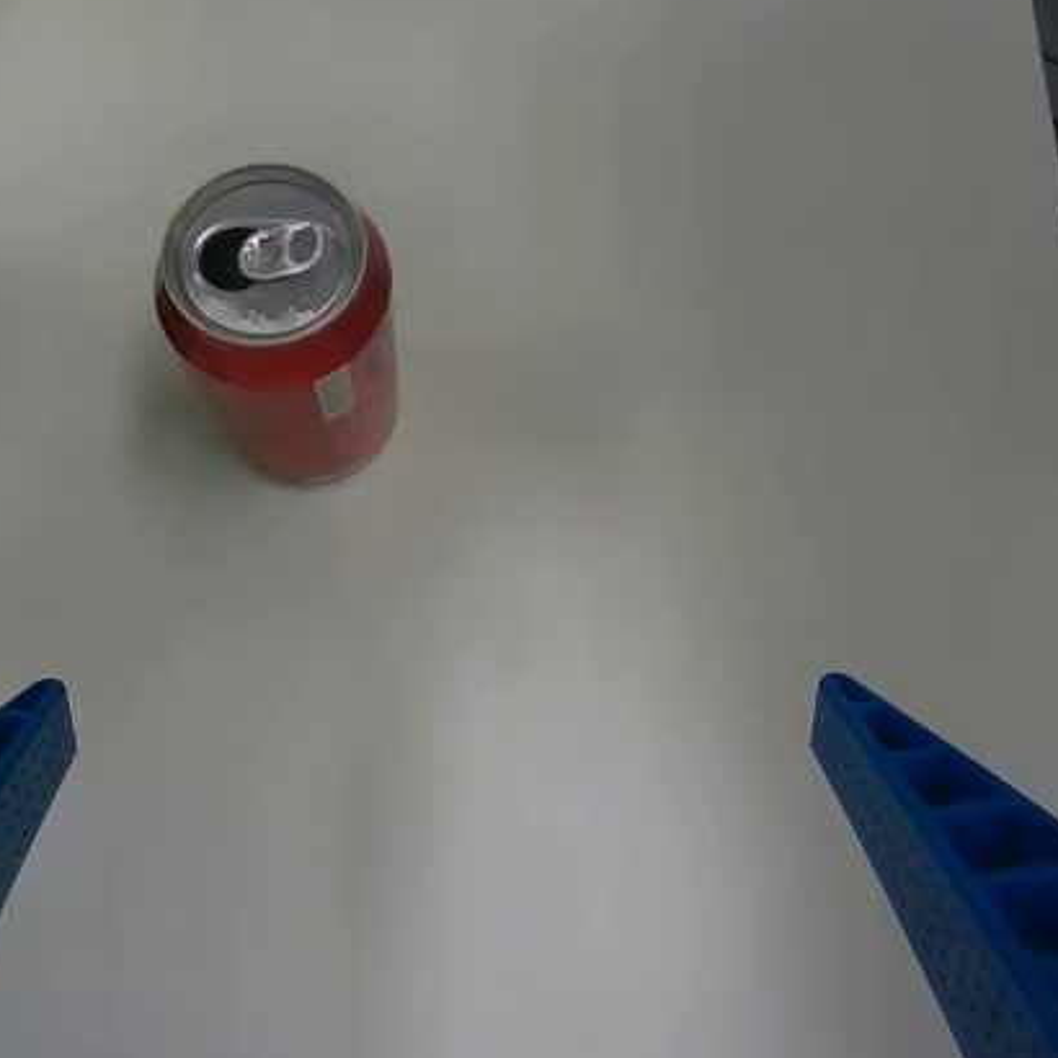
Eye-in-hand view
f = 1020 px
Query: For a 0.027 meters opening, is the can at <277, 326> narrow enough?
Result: No
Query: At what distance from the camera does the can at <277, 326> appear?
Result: 267 millimeters
